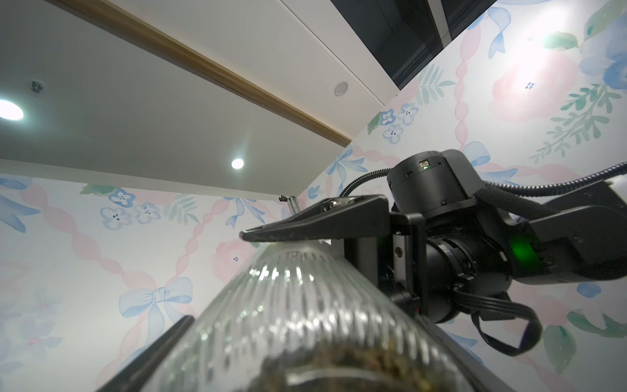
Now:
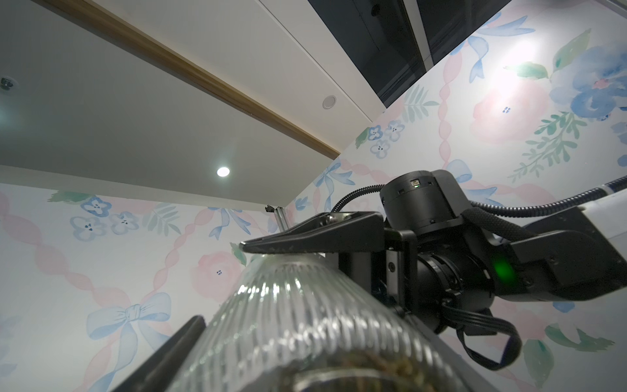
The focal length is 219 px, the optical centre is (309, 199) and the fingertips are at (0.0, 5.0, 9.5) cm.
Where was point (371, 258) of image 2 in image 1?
[378, 243]
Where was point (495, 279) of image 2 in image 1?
[512, 261]
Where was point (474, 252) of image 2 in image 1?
[489, 233]
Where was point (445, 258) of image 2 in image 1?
[457, 241]
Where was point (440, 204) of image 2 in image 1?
[451, 185]
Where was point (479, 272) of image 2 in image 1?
[495, 254]
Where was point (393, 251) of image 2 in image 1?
[400, 235]
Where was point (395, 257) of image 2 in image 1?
[402, 241]
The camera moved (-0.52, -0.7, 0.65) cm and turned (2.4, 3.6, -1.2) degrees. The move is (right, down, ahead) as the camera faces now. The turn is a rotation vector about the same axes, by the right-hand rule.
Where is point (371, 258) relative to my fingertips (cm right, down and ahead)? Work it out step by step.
In image 1: (378, 243)
Lens distortion: small, but non-square pixels can throw off triangulation
Estimated depth ≈ 15.0 cm
Right of the camera ≈ 4.3 cm
Down from the camera ≈ 3.8 cm
From the fingertips = (right, down, depth) - fingertips = (4.3, 3.8, 15.0) - (0.0, 5.0, 9.5) = (4.3, -1.2, 5.5) cm
Would closing now pinch that exact spot? no
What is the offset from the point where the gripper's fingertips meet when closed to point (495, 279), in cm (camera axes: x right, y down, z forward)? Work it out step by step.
In image 1: (512, 261)
Lens distortion: small
Without the rotation = (512, 261) rotated by (-2.4, -3.6, 1.2) degrees = (489, 271)
Shift in y = 271 - 279 = -8 px, too small to triangulate
Estimated depth ≈ 17.8 cm
Right of the camera ≈ 15.2 cm
Down from the camera ≈ 6.0 cm
From the fingertips = (right, down, depth) - fingertips = (15.2, 6.0, 17.8) - (0.0, 5.0, 9.5) = (15.2, 1.0, 8.3) cm
Would closing now pinch that exact spot? no
